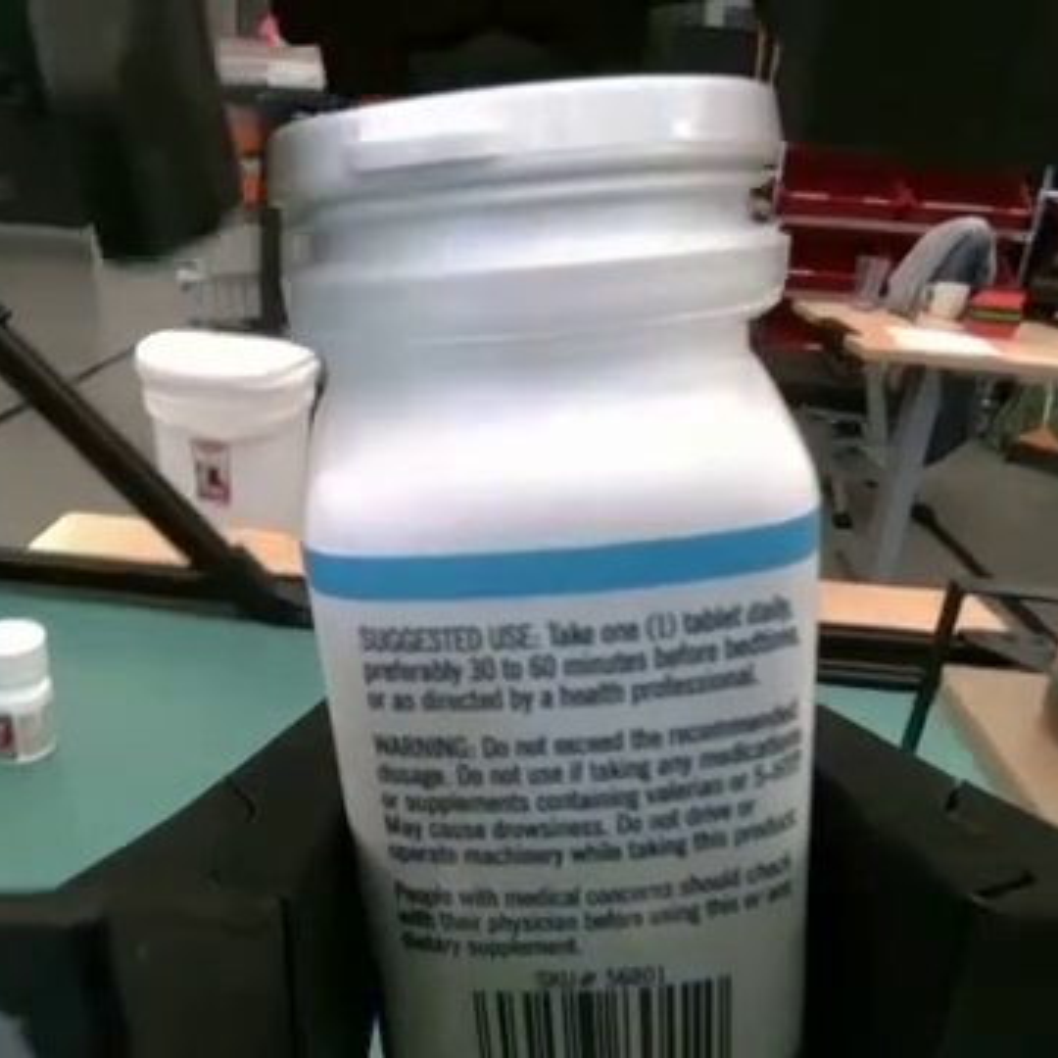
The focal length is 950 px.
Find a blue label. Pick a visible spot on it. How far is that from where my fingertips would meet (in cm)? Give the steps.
Where the fingertips would meet: pixel (552, 695), depth ≈ 10.9 cm
Blue label: pixel (653, 562), depth ≈ 6.2 cm
Ahead = object depth − fingertip depth = 6.2 − 10.9 = -4.7 cm
Right of the fingertips ≈ 0.2 cm
Down from the fingertips ≈ -1.7 cm
Straight-line distance = √(ahead² + right² + down²) = √((-4.7)² + 0.2² + (-1.7)²) = 5.0 cm
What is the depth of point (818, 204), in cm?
366.2
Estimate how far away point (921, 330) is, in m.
2.448
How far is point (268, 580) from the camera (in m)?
0.601
